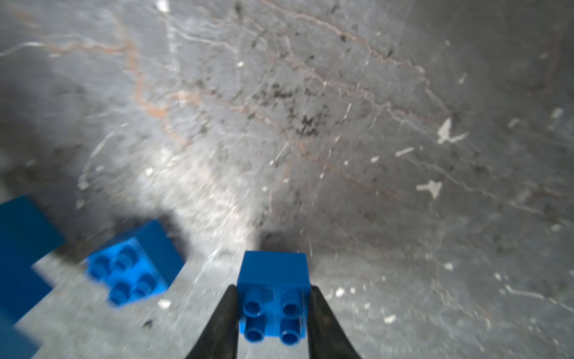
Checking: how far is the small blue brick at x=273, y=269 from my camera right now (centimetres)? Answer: 9.3 centimetres
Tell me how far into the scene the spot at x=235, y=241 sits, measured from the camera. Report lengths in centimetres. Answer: 11.3 centimetres
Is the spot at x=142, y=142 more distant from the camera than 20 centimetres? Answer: Nope
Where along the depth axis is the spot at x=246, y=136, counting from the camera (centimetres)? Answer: 9.4 centimetres
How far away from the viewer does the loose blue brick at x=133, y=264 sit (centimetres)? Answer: 9.6 centimetres
